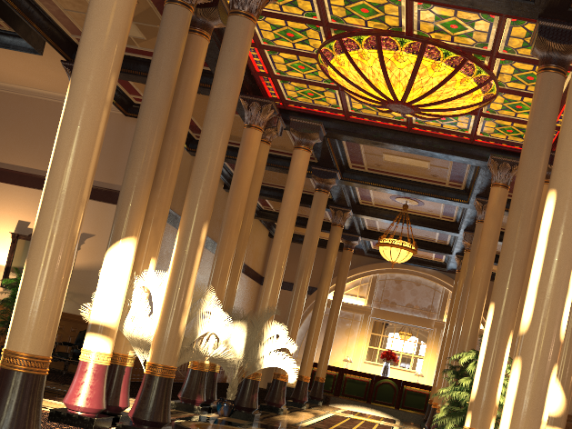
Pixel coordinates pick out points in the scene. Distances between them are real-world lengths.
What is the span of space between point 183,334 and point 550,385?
17.3 ft

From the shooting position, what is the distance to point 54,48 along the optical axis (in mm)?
15349

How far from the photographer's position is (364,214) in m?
23.5

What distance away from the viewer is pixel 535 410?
18.4 feet

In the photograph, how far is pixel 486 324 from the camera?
921 cm

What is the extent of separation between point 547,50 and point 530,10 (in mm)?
530

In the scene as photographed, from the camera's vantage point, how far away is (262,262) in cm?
3159

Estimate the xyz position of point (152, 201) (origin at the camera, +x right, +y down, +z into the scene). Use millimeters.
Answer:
(-1758, -149, 10961)

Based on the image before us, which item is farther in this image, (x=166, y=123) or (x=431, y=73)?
(x=431, y=73)

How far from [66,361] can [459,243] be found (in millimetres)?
12468

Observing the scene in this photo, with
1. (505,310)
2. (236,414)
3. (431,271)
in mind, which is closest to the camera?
(505,310)

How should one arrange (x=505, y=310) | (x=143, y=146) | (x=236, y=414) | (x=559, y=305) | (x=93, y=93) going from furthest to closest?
(x=236, y=414), (x=143, y=146), (x=505, y=310), (x=93, y=93), (x=559, y=305)

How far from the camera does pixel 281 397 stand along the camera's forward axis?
59.8 feet

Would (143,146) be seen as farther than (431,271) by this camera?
No

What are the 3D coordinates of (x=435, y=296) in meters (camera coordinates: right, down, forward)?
(5.93, 3.21, 30.77)

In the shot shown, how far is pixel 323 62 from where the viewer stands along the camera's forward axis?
13.1 metres

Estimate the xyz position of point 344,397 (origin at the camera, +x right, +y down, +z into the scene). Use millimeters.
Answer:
(2141, 6521, 27693)

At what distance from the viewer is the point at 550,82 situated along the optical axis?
9615mm

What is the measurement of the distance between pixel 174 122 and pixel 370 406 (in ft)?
58.4

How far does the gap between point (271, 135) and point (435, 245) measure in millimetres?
12227

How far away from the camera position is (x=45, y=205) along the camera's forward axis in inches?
258

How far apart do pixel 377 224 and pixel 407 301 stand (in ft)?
20.1

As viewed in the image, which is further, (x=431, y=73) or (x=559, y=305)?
(x=431, y=73)
